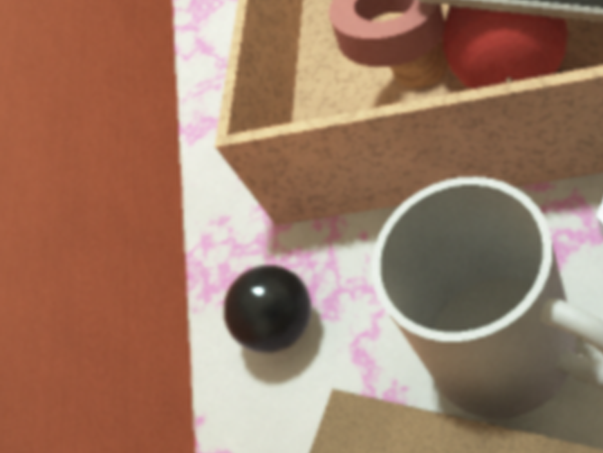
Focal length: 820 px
What depth does the camera see the ball at x=267, y=308 at (cm)? Reply in plain English.
Somewhere near 39 cm.
What is the distance between the camera and the spot at pixel x=375, y=77 (cm)? Reply in plain English.
Depth: 49 cm.
What's the depth to the spot at pixel x=368, y=84 (cm)? Reply in plain English.
Its depth is about 49 cm.
Judging by depth only, is the spot at pixel x=126, y=43 nearer to the viewer than the spot at pixel x=359, y=267? (Y/N)
N.
Can you see whether the spot at pixel x=456, y=160 or the spot at pixel x=554, y=357 is farther from the camera? Reply in plain English.
The spot at pixel x=456, y=160 is further away.
Depth to the spot at pixel x=281, y=176, please. In cm, please. Reply in plain English.
The camera is 42 cm from the spot at pixel x=281, y=176.
Please determine how far apart the ball at x=267, y=308 and the spot at pixel x=126, y=43 are. In cm, please. Reply in plain English.
About 76 cm apart.
How far is the spot at pixel x=368, y=84 to the spot at pixel x=554, y=357 (cm)? Reply in plain English.
Around 22 cm.
